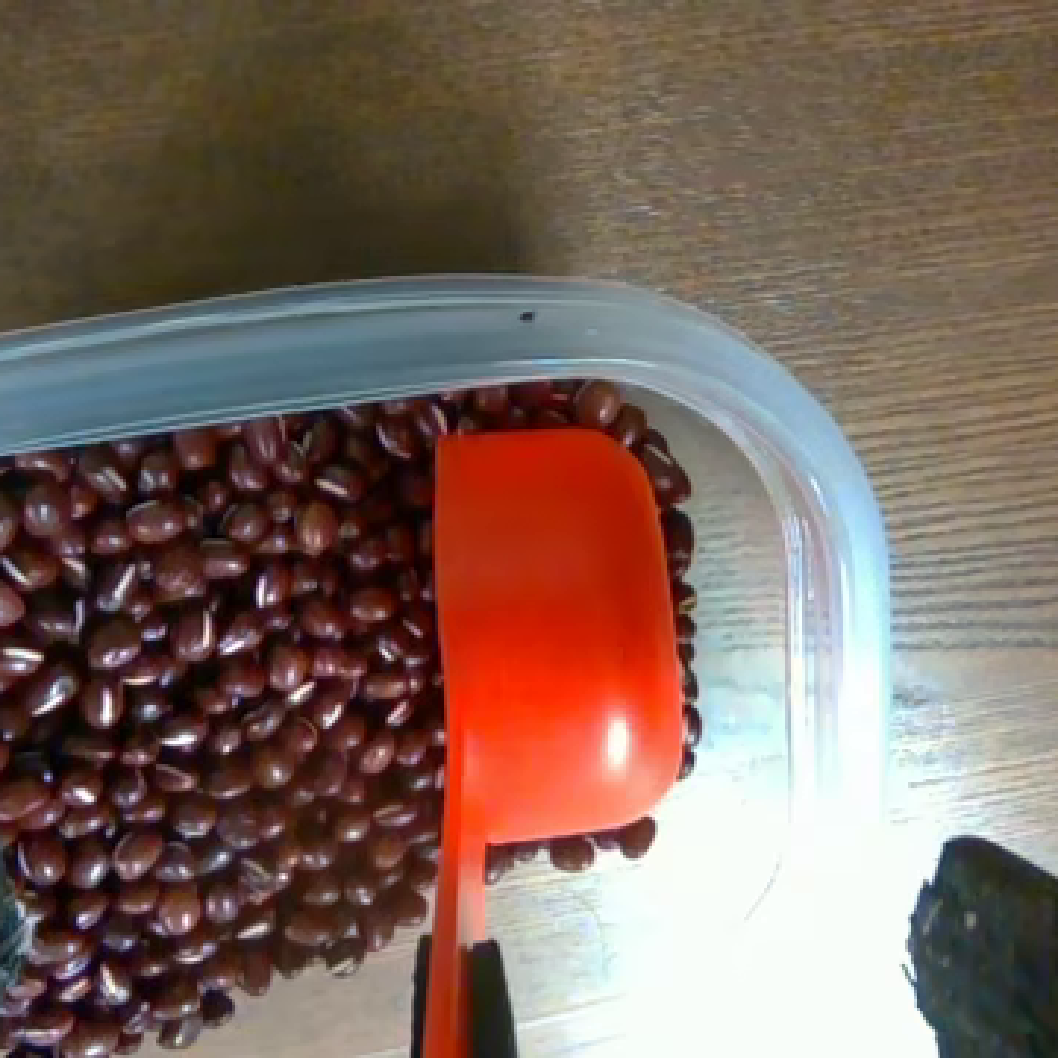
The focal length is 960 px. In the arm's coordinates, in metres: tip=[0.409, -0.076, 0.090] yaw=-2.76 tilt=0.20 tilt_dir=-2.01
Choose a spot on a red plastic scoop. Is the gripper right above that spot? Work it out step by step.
Red plastic scoop: pixel (556, 636)
Where the gripper would land: (427, 655)
Error right in the image ≈ 0.015 m
Error up in the image ≈ 0.011 m
Image right, in the arm's axes = (cos(yaw), sin(yaw)) = (cos(-2.76), sin(-2.76)) = (-0.928, -0.372)
Image up, in the arm's axes = (-sin(yaw), cos(yaw)) = (0.372, -0.928)
Move = error right * image right + error up * image up = 0.015 * (-0.928, -0.372) + 0.011 * (0.372, -0.928) = (-0.010, -0.016) m
Target = tip + move = (0.409, -0.076) + (-0.010, -0.016) = (0.399, -0.092) m
Length of the move = sqrt((-0.010)^2 + (-0.016)^2) = 0.019 m
Lined up (within 0.02 m)? 0.019 < 0.02, so yes
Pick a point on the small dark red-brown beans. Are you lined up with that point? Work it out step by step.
Small dark red-brown beans: pixel (104, 677)
Where the gripper would land: (427, 655)
Error right in the image ≈ -0.045 m
Error up in the image ≈ 0.003 m
Image right, in the arm's axes = (cos(yaw), sin(yaw)) = (cos(-2.76), sin(-2.76)) = (-0.928, -0.372)
Image up, in the arm's axes = (-sin(yaw), cos(yaw)) = (0.372, -0.928)
Move = error right * image right + error up * image up = -0.045 * (-0.928, -0.372) + 0.003 * (0.372, -0.928) = (0.043, 0.014) m
Target = tip + move = (0.409, -0.076) + (0.043, 0.014) = (0.452, -0.062) m
Length of the move = sqrt(0.043^2 + 0.014^2) = 0.045 m
Lined up (within 0.02 m)? 0.045 >= 0.02, so no
